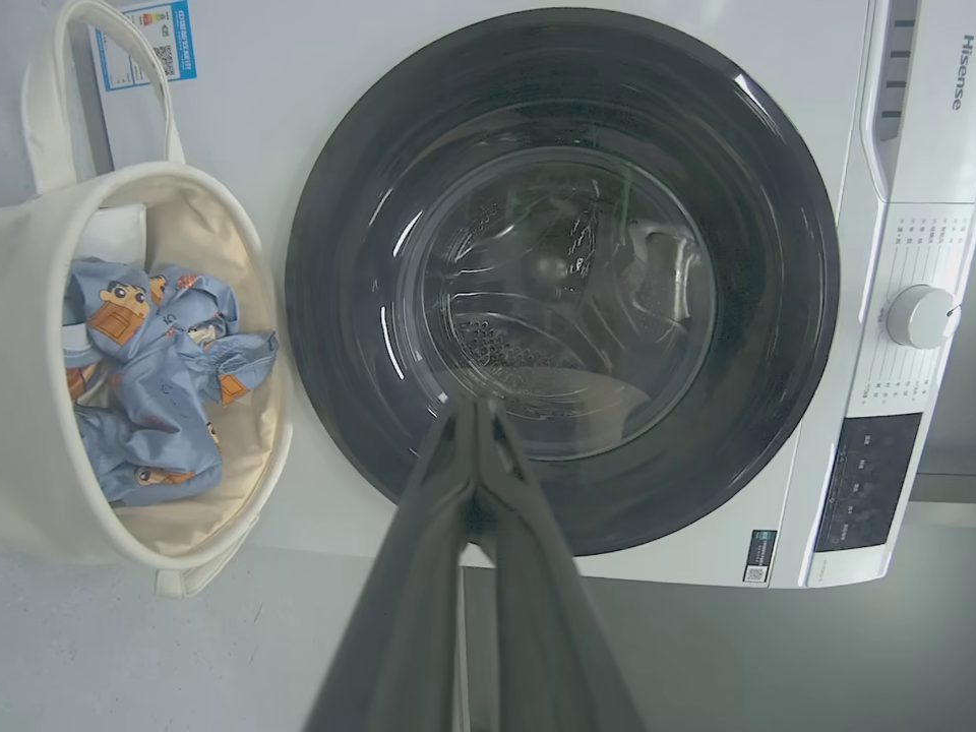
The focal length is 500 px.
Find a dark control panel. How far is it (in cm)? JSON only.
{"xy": [865, 477], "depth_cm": 46.3}
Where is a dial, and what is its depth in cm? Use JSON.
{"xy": [920, 315], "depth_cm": 39.5}
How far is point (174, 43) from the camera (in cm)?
45.3
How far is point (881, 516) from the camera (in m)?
0.475
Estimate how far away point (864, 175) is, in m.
0.387
